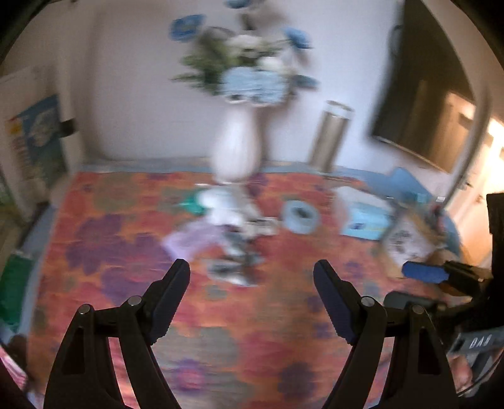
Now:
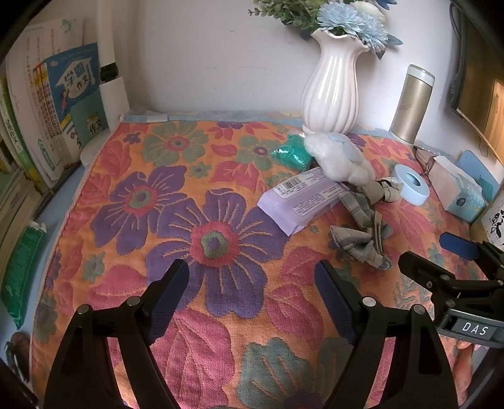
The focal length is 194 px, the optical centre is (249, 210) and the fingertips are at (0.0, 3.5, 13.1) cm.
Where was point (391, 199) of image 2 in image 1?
[267, 234]
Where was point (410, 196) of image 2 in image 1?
[294, 227]
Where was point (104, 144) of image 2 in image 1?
[67, 192]
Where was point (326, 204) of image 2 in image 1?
[206, 243]
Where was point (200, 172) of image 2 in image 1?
[133, 219]
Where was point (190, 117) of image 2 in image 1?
[129, 168]
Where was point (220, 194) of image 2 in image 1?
[144, 237]
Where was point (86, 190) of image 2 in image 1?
[57, 229]
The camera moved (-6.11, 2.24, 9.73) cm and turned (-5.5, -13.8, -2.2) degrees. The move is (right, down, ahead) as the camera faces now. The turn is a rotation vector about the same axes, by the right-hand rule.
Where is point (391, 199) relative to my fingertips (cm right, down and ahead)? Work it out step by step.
In image 1: (267, 234)
Lens distortion: too large to triangulate
Depth by eye ≈ 17.1 cm
Right of the camera ≈ 15.5 cm
Down from the camera ≈ -1.2 cm
Offset = (right, down, depth) - fingertips = (15.5, -1.2, 17.1) - (0.0, 3.5, 13.1) = (15.5, -4.7, 4.0) cm
Would the fingertips close on that exact spot? no
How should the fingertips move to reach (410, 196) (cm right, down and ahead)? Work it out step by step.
In image 1: (294, 227)
Lens distortion: too large to triangulate
Depth by eye ≈ 18.5 cm
Right of the camera ≈ 20.7 cm
Down from the camera ≈ -1.8 cm
Offset = (right, down, depth) - fingertips = (20.7, -1.8, 18.5) - (0.0, 3.5, 13.1) = (20.7, -5.3, 5.4) cm
Would the fingertips close on that exact spot? no
